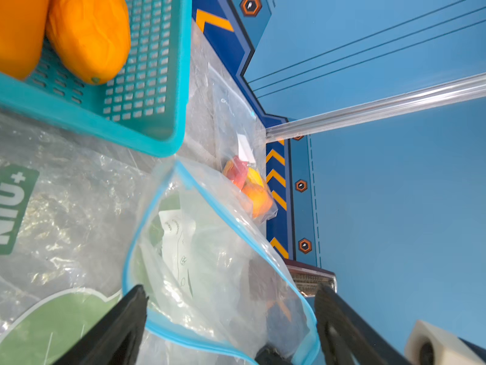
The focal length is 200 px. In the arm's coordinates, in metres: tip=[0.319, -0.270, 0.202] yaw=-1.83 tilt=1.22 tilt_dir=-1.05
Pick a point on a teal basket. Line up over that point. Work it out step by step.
Teal basket: pixel (132, 112)
Where the gripper would land: (41, 268)
Gap right in the image: about 0.029 m
Gap up in the image: about 0.142 m
Image right, in the arm's axes = (cos(yaw), sin(yaw)) = (cos(-1.83), sin(-1.83)) = (-0.256, -0.967)
Image up, in the arm's axes = (-sin(yaw), cos(yaw)) = (0.967, -0.256)
Move = gap right * image right + gap up * image up = 0.029 * (-0.256, -0.967) + 0.142 * (0.967, -0.256) = (0.130, -0.064) m
New position = tip + move = (0.319, -0.270) + (0.130, -0.064) = (0.449, -0.334) m
Distance to move = sqrt(0.130^2 + (-0.064)^2) = 0.145 m
Lined up to begin with (within 0.02 m)? 0.145 >= 0.02, so no
